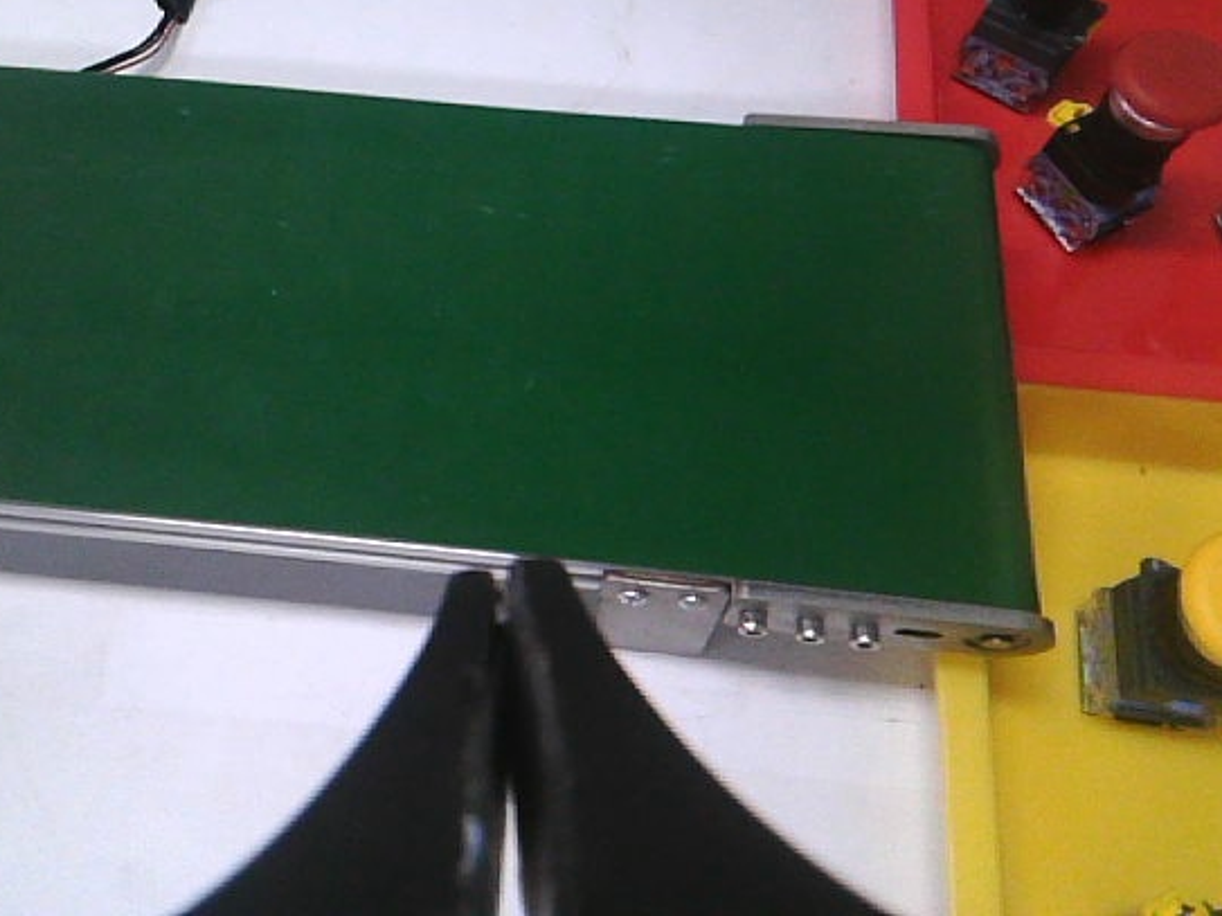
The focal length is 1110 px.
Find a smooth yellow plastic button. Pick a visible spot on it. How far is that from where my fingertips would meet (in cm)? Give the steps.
Where the fingertips would meet: at (527, 654), depth ≈ 11.7 cm
Smooth yellow plastic button: at (1205, 577), depth ≈ 27.6 cm
Ahead = object depth - fingertip depth = 27.6 - 11.7 = 15.9 cm
Right of the fingertips ≈ 17.1 cm
Down from the fingertips ≈ 2.4 cm
Straight-line distance = √(ahead² + right² + down²) = √(15.9² + 17.1² + 2.4²) = 23.5 cm
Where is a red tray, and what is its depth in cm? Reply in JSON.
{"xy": [1124, 313], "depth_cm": 39.5}
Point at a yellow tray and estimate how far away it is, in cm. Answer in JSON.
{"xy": [1079, 815], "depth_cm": 32.0}
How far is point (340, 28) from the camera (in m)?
0.474
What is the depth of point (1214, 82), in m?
0.346
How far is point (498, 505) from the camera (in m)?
0.298
